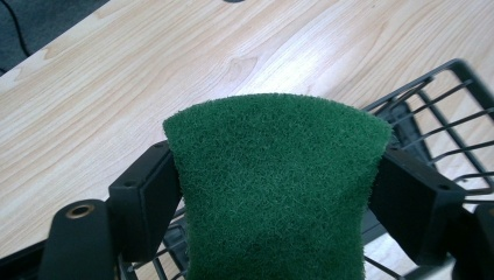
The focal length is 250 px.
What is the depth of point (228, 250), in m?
0.08
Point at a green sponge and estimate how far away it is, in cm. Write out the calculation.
Pixel: (279, 153)
Edges: (182, 187), (370, 185)
Span in the image = sqrt((370 - 182)**2 + (187 - 185)**2) = 188 px
Physical span ~ 6.2 cm
Depth = focal length * physical span / span in the image = 250 * 6.2 / 188 = 8.2 cm
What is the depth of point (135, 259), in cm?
7.1
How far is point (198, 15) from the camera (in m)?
0.29
